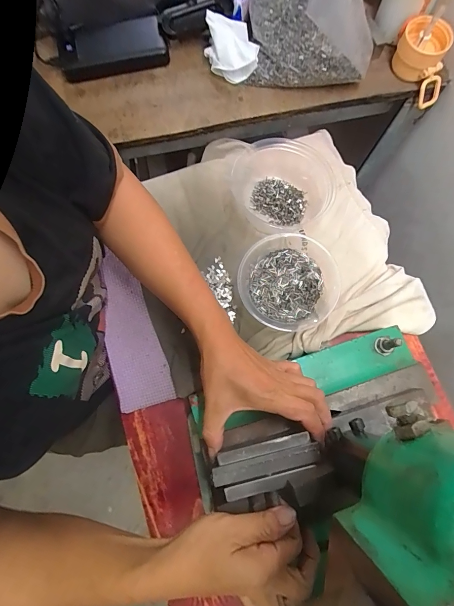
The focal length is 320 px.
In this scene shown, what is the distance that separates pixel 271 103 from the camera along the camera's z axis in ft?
1.583

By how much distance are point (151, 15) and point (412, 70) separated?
397 mm

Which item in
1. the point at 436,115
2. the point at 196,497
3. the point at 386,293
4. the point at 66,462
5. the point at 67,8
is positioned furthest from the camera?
the point at 66,462

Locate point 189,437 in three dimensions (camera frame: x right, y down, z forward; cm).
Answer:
(-4.6, 16.6, 39.4)

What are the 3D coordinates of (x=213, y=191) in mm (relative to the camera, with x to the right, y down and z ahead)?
(-21, -164, 474)

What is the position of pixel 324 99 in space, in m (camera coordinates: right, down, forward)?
(0.146, -0.306, 0.482)

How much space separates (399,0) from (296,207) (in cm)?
35.7

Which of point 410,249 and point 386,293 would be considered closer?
point 386,293

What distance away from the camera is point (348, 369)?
361mm

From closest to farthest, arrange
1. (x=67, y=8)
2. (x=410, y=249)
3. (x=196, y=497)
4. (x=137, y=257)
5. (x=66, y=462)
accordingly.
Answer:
(x=137, y=257) < (x=196, y=497) < (x=67, y=8) < (x=410, y=249) < (x=66, y=462)

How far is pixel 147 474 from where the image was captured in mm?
386

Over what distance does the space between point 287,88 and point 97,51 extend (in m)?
0.288

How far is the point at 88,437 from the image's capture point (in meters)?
0.473

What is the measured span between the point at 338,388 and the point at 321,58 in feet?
1.449

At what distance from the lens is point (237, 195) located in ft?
1.559

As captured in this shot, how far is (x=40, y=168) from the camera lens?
0.241m

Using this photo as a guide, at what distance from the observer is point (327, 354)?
36.8 centimetres

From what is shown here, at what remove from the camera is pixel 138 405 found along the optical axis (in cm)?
40.0

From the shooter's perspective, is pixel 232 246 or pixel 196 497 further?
pixel 232 246

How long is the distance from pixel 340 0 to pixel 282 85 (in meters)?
0.113

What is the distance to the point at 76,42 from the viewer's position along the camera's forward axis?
18.73 inches

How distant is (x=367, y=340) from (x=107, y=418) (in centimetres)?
38.2

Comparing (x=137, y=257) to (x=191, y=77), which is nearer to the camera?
(x=137, y=257)
